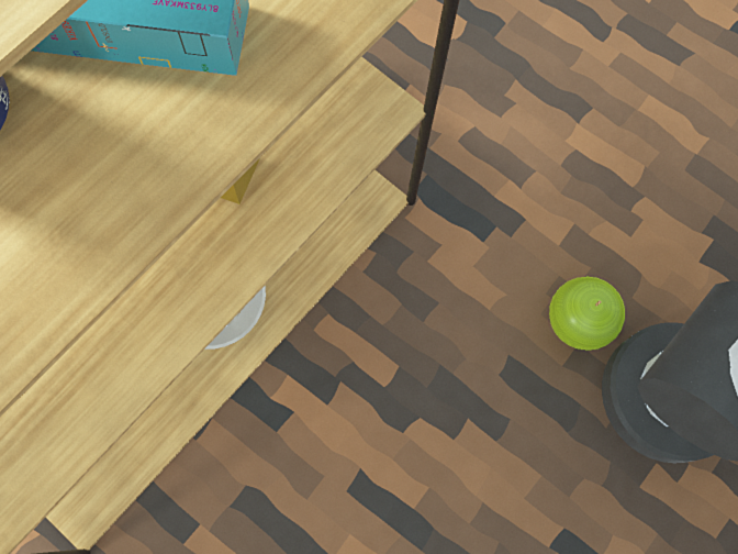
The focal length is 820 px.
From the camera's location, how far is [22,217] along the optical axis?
424 millimetres

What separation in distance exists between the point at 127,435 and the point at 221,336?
12.5cm

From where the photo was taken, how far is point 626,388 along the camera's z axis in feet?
2.504

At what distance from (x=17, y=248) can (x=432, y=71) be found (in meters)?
0.319

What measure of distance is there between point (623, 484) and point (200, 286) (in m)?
0.439

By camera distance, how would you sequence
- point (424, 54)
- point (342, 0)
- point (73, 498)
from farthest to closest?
point (424, 54), point (73, 498), point (342, 0)

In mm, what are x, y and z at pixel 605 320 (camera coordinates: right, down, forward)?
(217, 40, 754)

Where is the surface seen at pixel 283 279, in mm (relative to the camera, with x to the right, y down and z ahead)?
(-84, 3, 815)

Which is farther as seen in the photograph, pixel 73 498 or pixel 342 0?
pixel 73 498

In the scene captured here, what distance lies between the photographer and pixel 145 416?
773mm

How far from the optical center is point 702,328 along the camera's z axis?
0.651 meters

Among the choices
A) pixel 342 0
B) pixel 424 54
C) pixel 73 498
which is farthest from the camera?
pixel 424 54

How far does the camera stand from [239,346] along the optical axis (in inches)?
31.27

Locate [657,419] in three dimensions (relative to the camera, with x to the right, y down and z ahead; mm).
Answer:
(265, 131, 756)

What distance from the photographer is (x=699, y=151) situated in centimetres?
87.4

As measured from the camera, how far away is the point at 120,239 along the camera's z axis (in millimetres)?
422

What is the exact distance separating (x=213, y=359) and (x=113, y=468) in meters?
0.133

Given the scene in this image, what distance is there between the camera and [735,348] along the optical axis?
2.046 feet

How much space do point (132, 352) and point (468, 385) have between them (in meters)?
0.336

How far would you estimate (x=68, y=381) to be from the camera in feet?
1.937

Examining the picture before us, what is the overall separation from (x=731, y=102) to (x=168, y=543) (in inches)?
28.83
